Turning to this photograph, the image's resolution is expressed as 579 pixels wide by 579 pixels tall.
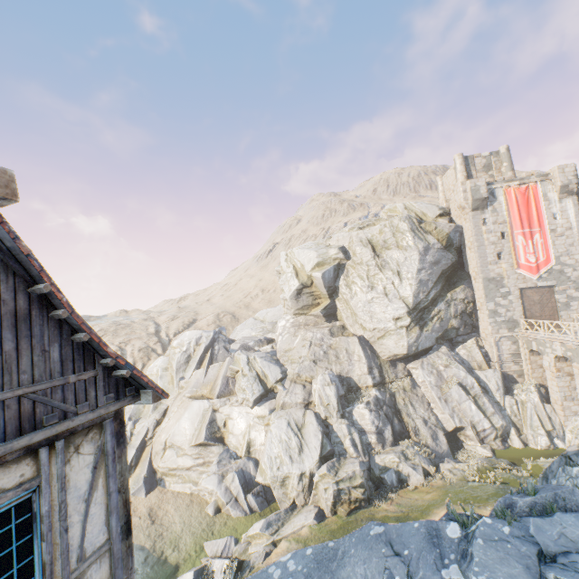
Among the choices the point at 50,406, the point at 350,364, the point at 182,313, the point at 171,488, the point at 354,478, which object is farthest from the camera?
the point at 182,313

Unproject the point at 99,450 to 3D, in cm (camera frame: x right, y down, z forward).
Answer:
(-295, 250, 448)

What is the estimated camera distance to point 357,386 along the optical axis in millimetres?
26266

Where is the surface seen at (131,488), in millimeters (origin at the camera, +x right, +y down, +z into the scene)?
(-11912, 15052, 21844)

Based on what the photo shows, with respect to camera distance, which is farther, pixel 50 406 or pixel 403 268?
pixel 403 268

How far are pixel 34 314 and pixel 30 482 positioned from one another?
210 centimetres

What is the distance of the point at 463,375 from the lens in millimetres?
25438

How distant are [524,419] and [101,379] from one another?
101 ft

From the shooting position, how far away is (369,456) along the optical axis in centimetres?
2203

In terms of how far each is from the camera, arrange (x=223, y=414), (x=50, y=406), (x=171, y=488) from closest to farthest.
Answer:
(x=50, y=406), (x=171, y=488), (x=223, y=414)

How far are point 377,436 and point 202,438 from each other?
14408 millimetres

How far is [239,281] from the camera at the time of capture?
247ft

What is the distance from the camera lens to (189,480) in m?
22.4

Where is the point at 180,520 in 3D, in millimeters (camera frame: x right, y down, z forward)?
(-7331, 15545, 19469)

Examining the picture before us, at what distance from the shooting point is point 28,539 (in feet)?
11.7

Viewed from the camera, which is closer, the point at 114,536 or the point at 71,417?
the point at 71,417

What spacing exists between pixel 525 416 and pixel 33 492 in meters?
31.3

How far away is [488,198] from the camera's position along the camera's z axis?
27.2m

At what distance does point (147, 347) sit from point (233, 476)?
1013 inches

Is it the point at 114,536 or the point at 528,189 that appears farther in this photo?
the point at 528,189

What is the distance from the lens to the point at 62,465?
3.98 m

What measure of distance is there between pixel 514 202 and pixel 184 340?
3724cm

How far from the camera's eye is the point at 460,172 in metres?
32.6
